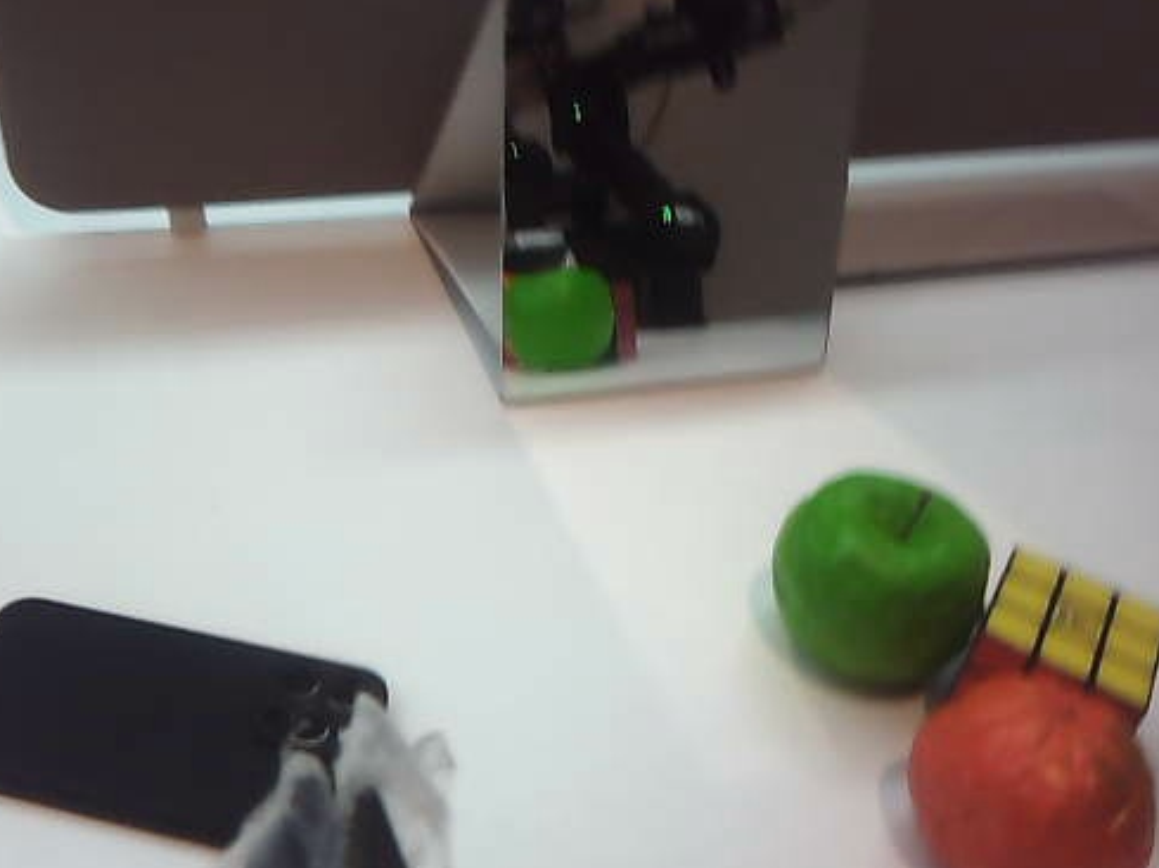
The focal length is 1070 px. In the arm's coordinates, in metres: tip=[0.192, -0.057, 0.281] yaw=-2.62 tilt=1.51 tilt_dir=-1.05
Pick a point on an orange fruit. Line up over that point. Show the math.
Orange fruit: at (1032, 795)
Going straight down, the gripper lands: below the image
Gap right in the image ≈ 0.199 m
Gap up in the image ≈ 0.159 m
Image right, in the arm's axes = (cos(yaw), sin(yaw)) = (cos(-2.62), sin(-2.62)) = (-0.867, -0.498)
Image up, in the arm's axes = (-sin(yaw), cos(yaw)) = (0.498, -0.867)
Move = gap right × image right + gap up × image up = 0.199 × (-0.867, -0.498) + 0.159 × (0.498, -0.867) = (-0.093, -0.237) m
Goal = tip + move = (0.192, -0.057) + (-0.093, -0.237) = (0.099, -0.294) m
Length of the move = √((-0.093)² + (-0.237)²) = 0.255 m
Lined up already (within 0.02 m)? 0.255 ≥ 0.02, so no
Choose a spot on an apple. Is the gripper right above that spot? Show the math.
Apple: at (880, 577)
Going straight down, the gripper lands: below the image
Gap right in the image ≈ 0.179 m
Gap up in the image ≈ 0.248 m
Image right, in the arm's axes = (cos(yaw), sin(yaw)) = (cos(-2.62), sin(-2.62)) = (-0.867, -0.498)
Image up, in the arm's axes = (-sin(yaw), cos(yaw)) = (0.498, -0.867)
Move = gap right × image right + gap up × image up = 0.179 × (-0.867, -0.498) + 0.248 × (0.498, -0.867) = (-0.032, -0.304) m
Goal = tip + move = (0.192, -0.057) + (-0.032, -0.304) = (0.160, -0.361) m
Length of the move = √((-0.032)² + (-0.304)²) = 0.306 m
Lined up (within 0.02 m)? 0.306 ≥ 0.02, so no
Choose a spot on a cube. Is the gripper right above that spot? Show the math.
Cube: at (1077, 629)
Going straight down, the gripper lands: below the image
Gap right in the image ≈ 0.249 m
Gap up in the image ≈ 0.232 m
Image right, in the arm's axes = (cos(yaw), sin(yaw)) = (cos(-2.62), sin(-2.62)) = (-0.867, -0.498)
Image up, in the arm's axes = (-sin(yaw), cos(yaw)) = (0.498, -0.867)
Move = gap right × image right + gap up × image up = 0.249 × (-0.867, -0.498) + 0.232 × (0.498, -0.867) = (-0.100, -0.325) m
Goal = tip + move = (0.192, -0.057) + (-0.100, -0.325) = (0.092, -0.382) m
Length of the move = √((-0.100)² + (-0.325)²) = 0.340 m
Lined up (within 0.02 m)? 0.340 ≥ 0.02, so no
